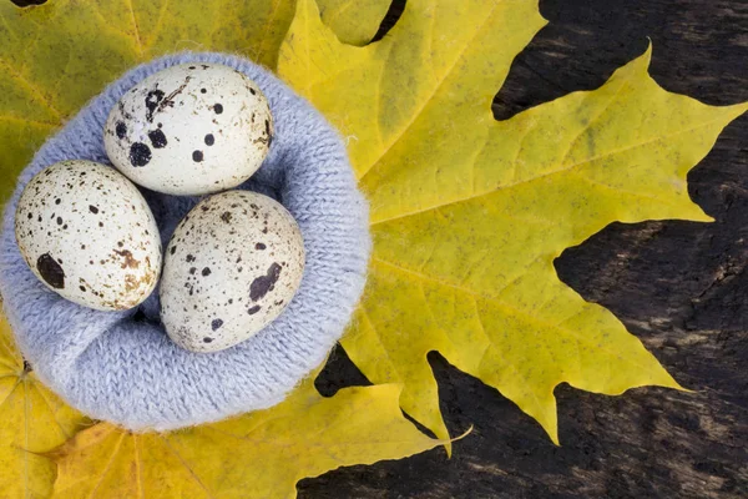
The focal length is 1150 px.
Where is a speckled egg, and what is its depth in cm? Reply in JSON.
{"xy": [190, 130], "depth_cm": 22.1}
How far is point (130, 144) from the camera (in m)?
0.22
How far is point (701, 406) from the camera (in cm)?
26.7
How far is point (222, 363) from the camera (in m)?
0.24
